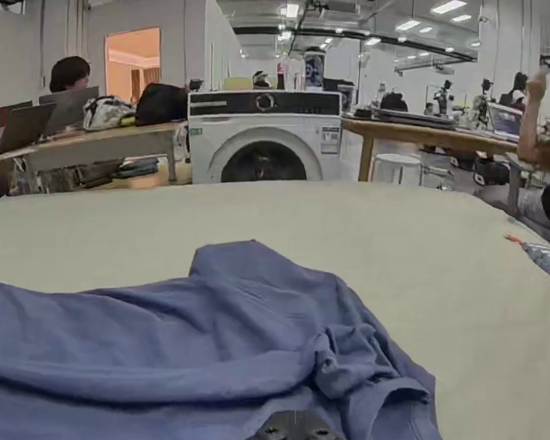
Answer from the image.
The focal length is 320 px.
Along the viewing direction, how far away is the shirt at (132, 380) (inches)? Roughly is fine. 9
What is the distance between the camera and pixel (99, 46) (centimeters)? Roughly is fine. 510
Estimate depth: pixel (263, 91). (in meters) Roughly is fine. 1.19
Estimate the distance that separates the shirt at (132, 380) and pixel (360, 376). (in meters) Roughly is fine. 0.19
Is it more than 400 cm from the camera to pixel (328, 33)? Yes
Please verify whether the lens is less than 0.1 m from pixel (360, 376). No
